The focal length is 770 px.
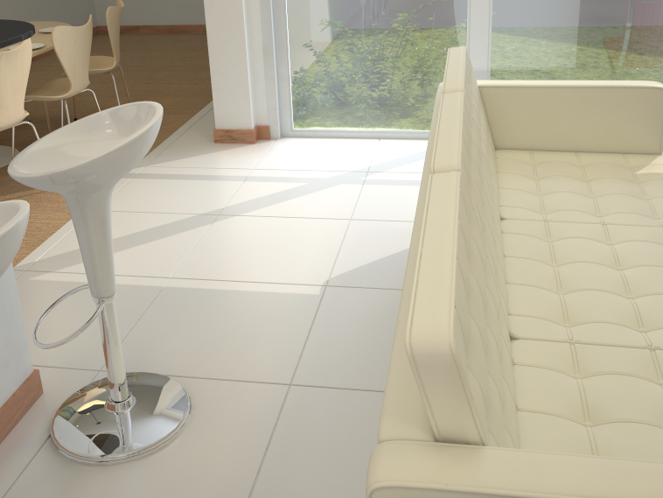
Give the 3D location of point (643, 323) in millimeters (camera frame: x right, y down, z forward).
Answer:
(856, 202, 2164)

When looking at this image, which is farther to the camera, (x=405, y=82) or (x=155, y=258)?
(x=405, y=82)

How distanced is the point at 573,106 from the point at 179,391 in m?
2.02

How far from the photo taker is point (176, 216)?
406 centimetres

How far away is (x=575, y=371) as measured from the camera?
1.98 metres

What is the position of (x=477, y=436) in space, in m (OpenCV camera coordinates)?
(0.23, 0.30, 1.28)

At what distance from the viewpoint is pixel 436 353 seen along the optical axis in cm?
122

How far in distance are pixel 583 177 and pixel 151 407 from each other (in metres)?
1.91

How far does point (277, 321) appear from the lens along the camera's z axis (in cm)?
308

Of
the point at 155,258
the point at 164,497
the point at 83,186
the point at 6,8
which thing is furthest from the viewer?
the point at 6,8

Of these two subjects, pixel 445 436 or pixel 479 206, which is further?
pixel 479 206

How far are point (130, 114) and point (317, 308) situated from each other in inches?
47.2

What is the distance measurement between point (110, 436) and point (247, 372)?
532 millimetres

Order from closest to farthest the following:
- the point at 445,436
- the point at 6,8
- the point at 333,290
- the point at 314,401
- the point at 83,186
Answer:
the point at 445,436
the point at 83,186
the point at 314,401
the point at 333,290
the point at 6,8

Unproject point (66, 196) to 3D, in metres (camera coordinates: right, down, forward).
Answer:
(-0.74, -0.15, 2.16)

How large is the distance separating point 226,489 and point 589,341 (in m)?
1.09

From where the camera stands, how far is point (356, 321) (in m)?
3.05

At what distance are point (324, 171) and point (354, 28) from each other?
1002 millimetres

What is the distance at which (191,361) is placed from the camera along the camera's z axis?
112 inches

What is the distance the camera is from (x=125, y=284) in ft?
11.2

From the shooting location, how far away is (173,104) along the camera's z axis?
6150 millimetres

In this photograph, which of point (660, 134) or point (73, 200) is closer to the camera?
point (73, 200)

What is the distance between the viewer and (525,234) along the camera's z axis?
2.66 m
